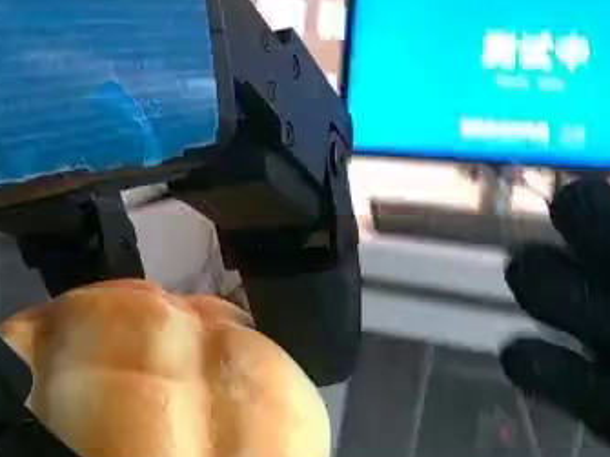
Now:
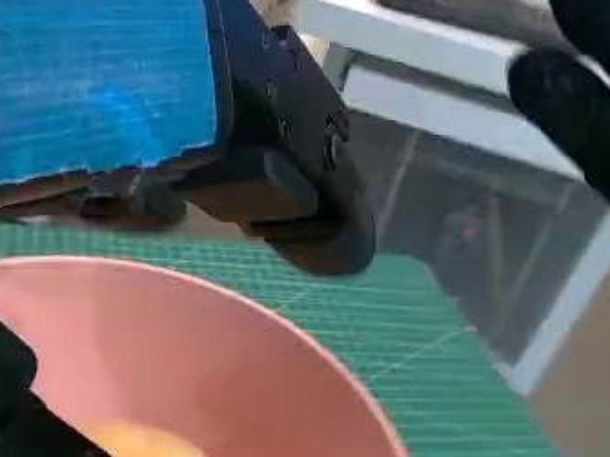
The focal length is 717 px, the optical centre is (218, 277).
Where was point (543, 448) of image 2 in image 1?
out of view
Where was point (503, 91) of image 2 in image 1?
[504, 293]
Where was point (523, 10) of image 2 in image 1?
[509, 223]
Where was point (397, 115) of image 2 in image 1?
[410, 333]
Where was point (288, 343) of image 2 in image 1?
out of view
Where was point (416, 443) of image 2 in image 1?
out of view
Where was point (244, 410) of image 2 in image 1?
out of view
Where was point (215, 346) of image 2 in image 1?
out of view
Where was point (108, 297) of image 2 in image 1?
out of view
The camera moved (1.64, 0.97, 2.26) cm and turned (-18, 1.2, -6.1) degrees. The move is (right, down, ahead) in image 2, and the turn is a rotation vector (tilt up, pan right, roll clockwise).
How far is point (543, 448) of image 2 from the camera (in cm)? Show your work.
Same point in image 1: out of view, so can't triangulate
Estimated depth ~ 40.2 cm
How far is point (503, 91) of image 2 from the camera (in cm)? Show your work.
Same point in image 1: (504, 293)
Lens distortion: small
Without the rotation = (504, 293) rotated by (18, -1.2, 6.1) degrees = (506, 94)
Parallax in x = 506 - 503 = 3 px, too small to triangulate
Estimated depth ~ 102.8 cm
